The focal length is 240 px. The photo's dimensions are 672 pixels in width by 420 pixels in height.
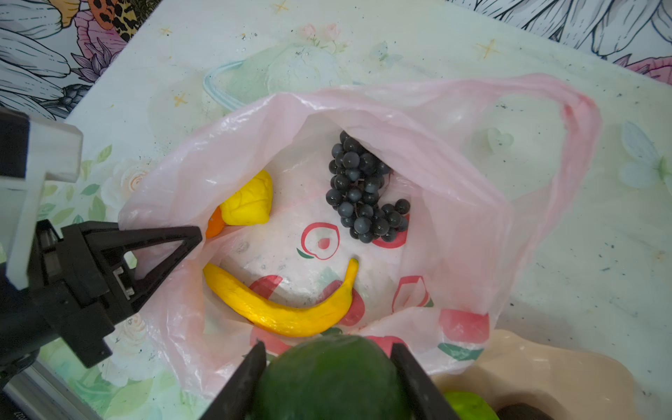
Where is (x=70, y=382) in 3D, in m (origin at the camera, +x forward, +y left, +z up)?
(0.285, 0.315, -0.184)

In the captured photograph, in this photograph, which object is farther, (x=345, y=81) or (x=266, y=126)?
(x=345, y=81)

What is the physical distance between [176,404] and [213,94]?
1.270 ft

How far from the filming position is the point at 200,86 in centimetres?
36.3

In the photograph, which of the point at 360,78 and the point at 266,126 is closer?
the point at 266,126

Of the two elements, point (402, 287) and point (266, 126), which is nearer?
point (266, 126)

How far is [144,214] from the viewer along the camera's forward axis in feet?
0.60

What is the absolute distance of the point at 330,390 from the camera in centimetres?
6.7

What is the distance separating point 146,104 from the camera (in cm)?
36.2

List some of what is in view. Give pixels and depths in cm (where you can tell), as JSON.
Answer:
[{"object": "yellow curved banana", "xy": [283, 313], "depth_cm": 26.6}, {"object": "thin translucent pink plastic bag", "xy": [454, 218]}, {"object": "dark green rounded toy avocado", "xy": [329, 378], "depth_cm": 6.9}]

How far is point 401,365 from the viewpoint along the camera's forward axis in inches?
3.18

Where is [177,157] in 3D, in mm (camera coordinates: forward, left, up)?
(166, 107, 41)

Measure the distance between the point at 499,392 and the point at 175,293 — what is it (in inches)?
12.92

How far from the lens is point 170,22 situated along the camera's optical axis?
0.39m

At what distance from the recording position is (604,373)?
19.5cm

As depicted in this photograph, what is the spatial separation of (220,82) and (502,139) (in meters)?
0.41

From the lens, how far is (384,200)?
0.976 ft

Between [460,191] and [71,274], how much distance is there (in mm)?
249
